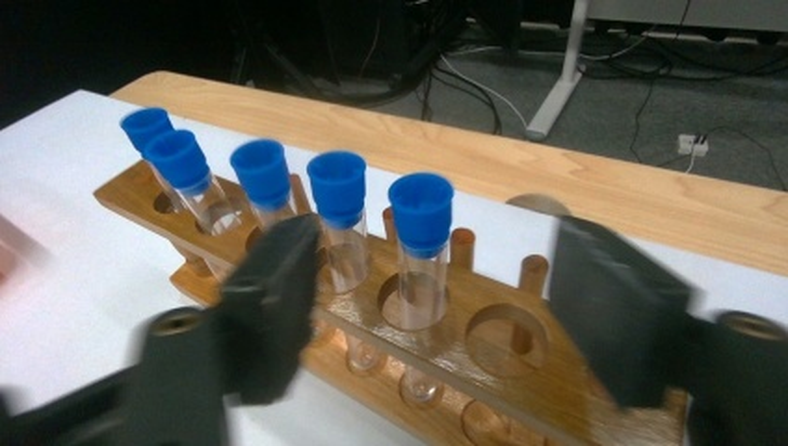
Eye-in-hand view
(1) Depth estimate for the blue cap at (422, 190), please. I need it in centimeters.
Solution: 10.8 cm
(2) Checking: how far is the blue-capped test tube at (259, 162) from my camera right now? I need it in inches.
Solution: 5.0 in
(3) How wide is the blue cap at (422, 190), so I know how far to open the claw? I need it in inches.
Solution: 0.5 in
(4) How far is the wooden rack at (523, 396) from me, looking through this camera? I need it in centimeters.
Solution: 10.5 cm
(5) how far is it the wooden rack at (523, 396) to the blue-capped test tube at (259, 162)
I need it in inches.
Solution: 4.0 in
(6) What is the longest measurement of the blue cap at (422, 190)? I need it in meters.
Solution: 0.022 m
